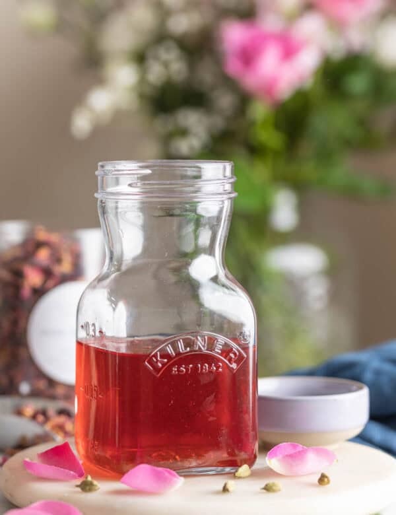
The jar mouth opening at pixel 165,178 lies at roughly 0.57 m from the camera.
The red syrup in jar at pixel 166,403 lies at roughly 0.55 m from the camera.
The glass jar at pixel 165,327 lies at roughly 0.56 m from the camera.
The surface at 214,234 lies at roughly 0.59 m from the camera.
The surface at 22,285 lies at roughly 0.71 m from the camera.
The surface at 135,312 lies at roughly 0.56 m from the camera.
